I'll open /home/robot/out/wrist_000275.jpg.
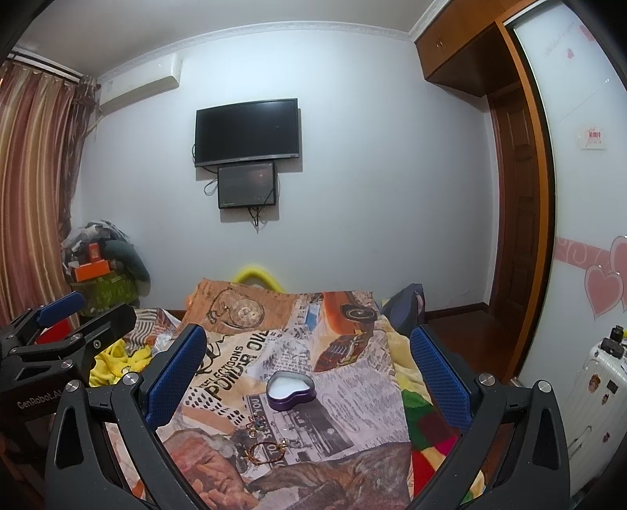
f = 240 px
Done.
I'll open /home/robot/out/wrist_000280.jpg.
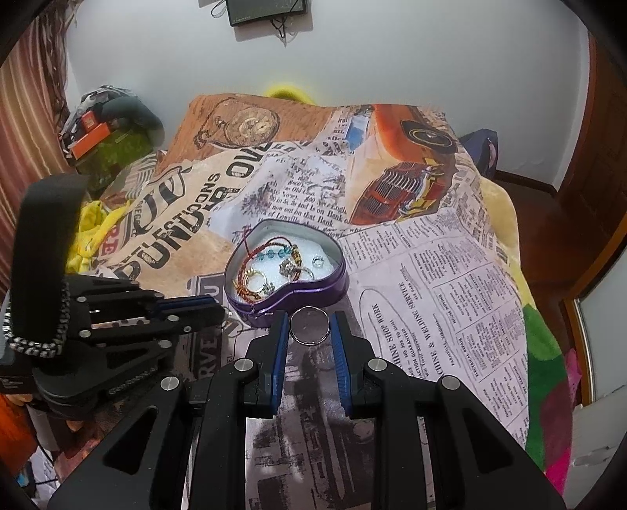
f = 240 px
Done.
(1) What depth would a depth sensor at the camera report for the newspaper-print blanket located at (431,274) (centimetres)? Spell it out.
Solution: Twenty centimetres.
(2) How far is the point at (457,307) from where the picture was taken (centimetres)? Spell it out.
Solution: Seventeen centimetres.
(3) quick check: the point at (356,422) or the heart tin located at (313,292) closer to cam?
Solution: The point at (356,422).
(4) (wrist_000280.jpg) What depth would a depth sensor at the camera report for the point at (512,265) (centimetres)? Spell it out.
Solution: Twenty-one centimetres.
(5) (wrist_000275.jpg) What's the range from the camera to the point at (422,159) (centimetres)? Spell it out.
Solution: One hundred fifty-seven centimetres.
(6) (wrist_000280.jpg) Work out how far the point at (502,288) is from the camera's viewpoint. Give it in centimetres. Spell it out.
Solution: Eighteen centimetres.
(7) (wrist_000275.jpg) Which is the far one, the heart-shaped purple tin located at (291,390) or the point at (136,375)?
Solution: The heart-shaped purple tin located at (291,390).
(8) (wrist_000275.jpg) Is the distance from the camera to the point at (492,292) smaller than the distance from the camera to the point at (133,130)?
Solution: No.
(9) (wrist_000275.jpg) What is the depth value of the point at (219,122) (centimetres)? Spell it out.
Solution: One hundred forty centimetres.
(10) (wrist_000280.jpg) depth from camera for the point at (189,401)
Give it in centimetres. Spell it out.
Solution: Six centimetres.
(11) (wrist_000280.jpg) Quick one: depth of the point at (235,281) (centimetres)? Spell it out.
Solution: Twenty centimetres.
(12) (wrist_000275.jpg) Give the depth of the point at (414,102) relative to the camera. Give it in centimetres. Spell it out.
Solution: One hundred forty-seven centimetres.
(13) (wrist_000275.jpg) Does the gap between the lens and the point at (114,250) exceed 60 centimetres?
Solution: Yes.
